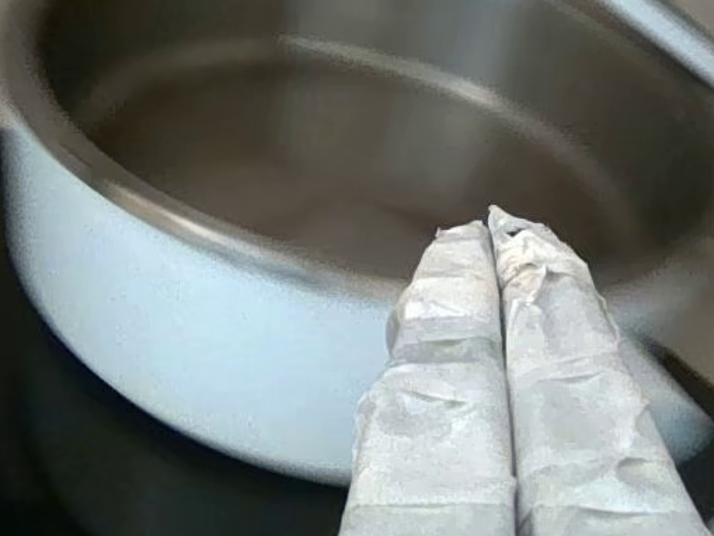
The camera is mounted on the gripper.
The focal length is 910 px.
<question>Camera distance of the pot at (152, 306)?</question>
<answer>approx. 12.9 inches</answer>
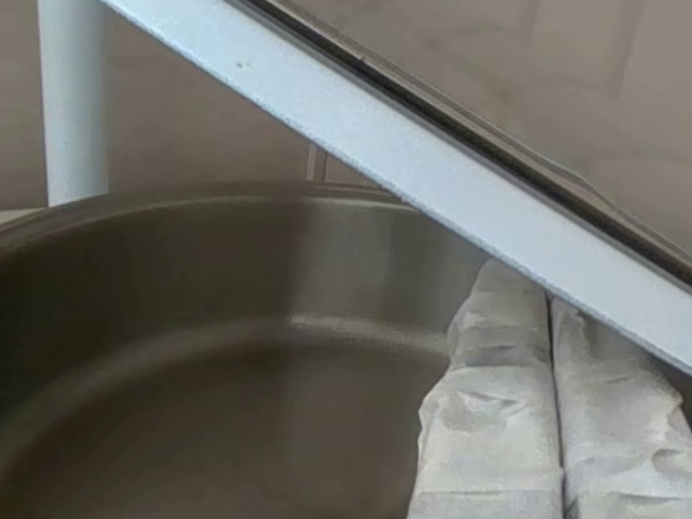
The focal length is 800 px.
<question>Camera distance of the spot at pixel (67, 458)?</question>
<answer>approx. 13.8 inches</answer>
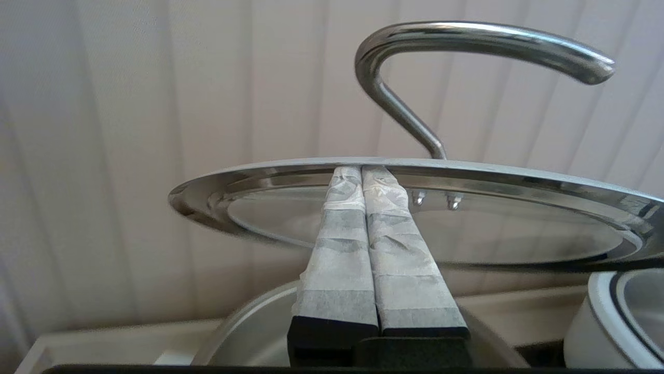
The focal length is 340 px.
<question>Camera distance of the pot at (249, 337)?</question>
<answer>approx. 14.2 inches</answer>
